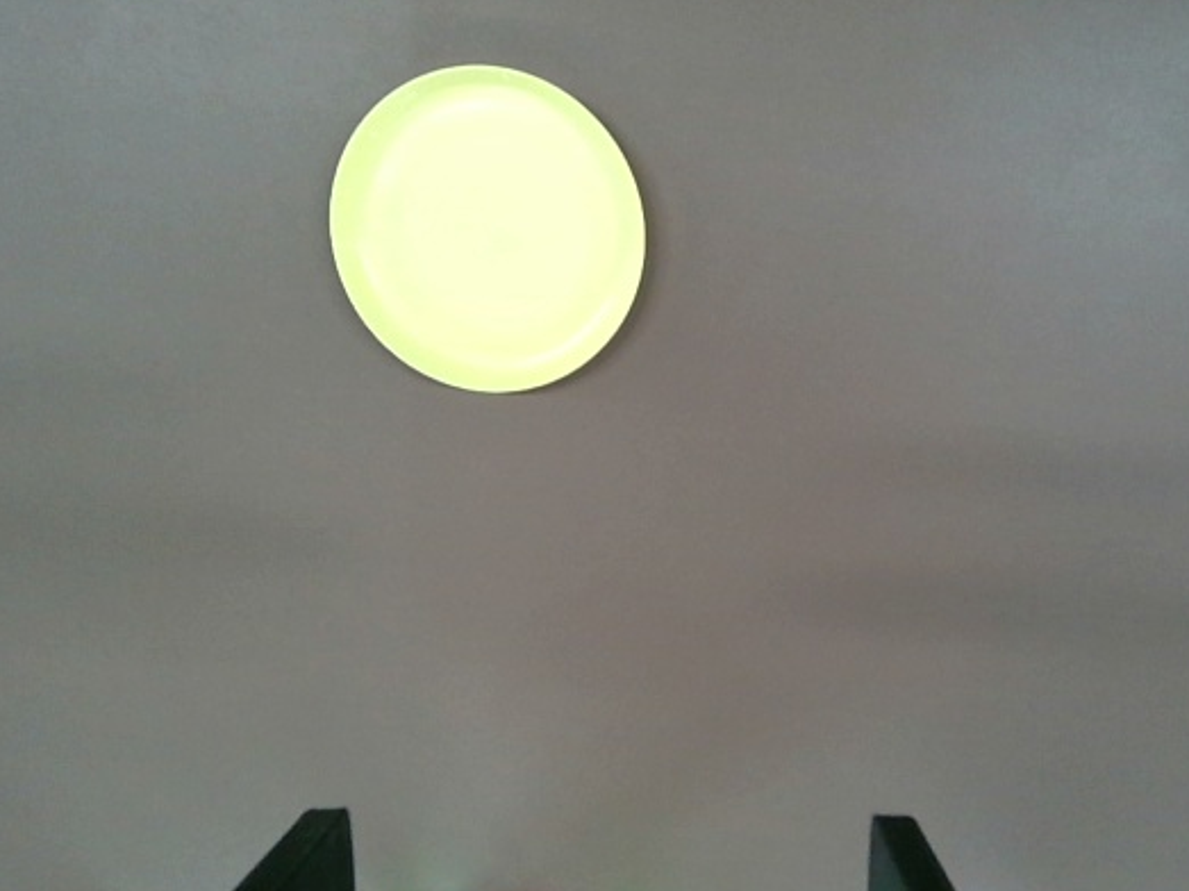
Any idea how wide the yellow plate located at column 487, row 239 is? 7.3 in.
